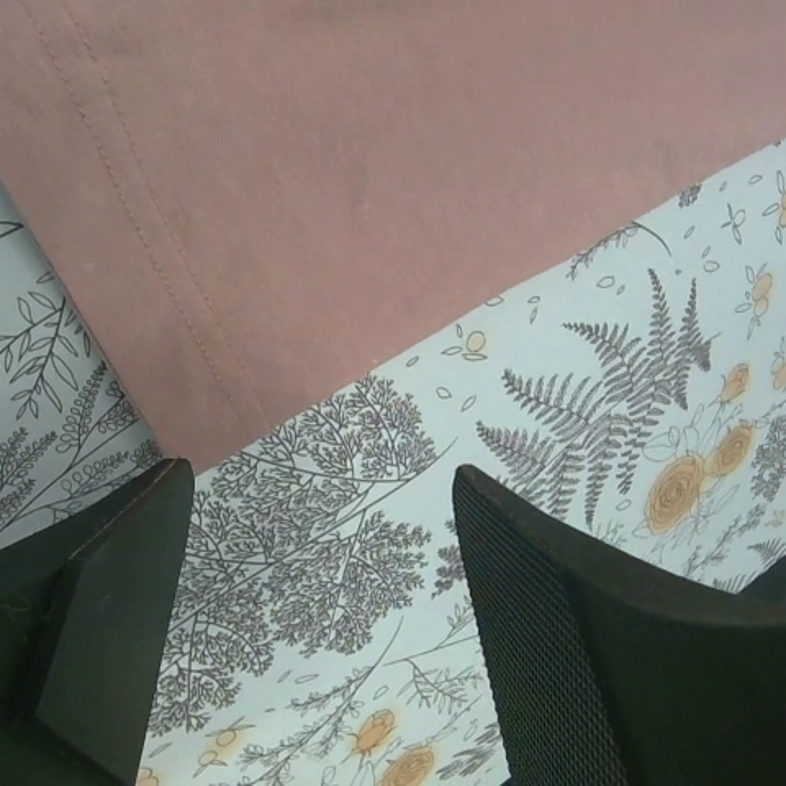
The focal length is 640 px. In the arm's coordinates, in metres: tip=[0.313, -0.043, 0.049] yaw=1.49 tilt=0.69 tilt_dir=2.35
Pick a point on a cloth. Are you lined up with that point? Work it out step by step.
Cloth: at (267, 189)
Where the gripper would land if lowered vertically: (260, 424)
Gap right in the image: about 0.004 m
Gap up in the image: about 0.062 m
Image right, in the arm's axes = (cos(yaw), sin(yaw)) = (cos(1.49), sin(1.49)) = (0.081, 0.997)
Image up, in the arm's axes = (-sin(yaw), cos(yaw)) = (-0.997, 0.081)
Move = gap right * image right + gap up * image up = 0.004 * (0.081, 0.997) + 0.062 * (-0.997, 0.081) = (-0.061, 0.009) m
New position = tip + move = (0.313, -0.043) + (-0.061, 0.009) = (0.252, -0.034) m
Distance to move = sqrt((-0.061)^2 + 0.009^2) = 0.062 m
Lined up (within 0.02 m)? 0.062 >= 0.02, so no
